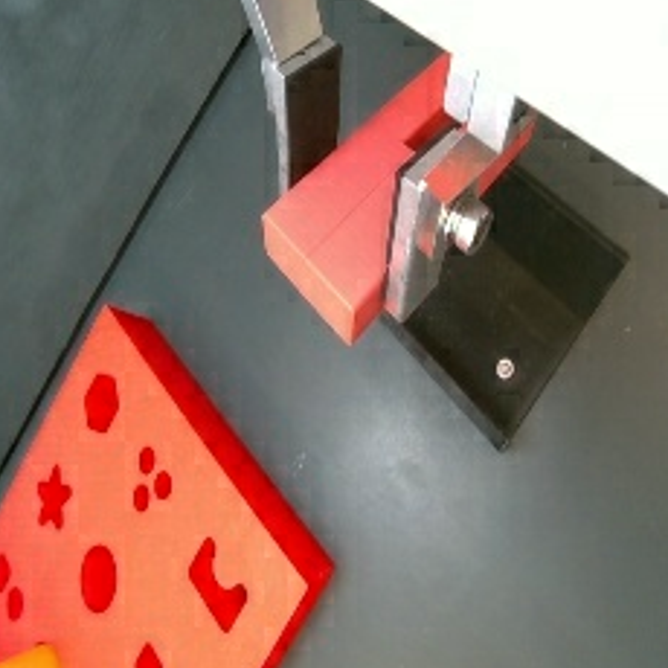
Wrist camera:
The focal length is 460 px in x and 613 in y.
* **the spot at (370, 85) distance from viewpoint (centimeters):** 35.4
* **the spot at (225, 216) depth (centimeters):** 38.7
* **the spot at (541, 640) z distance from camera (centimeters):** 27.0
* **the spot at (666, 512) distance from lens (centimeters):** 25.7
* **range to the spot at (126, 18) (centimeters):** 36.5
* **the spot at (541, 640)–the spot at (126, 18) distance (centimeters):** 45.2
* **Euclidean the spot at (225, 216)–the spot at (370, 85) (centimeters):** 14.4
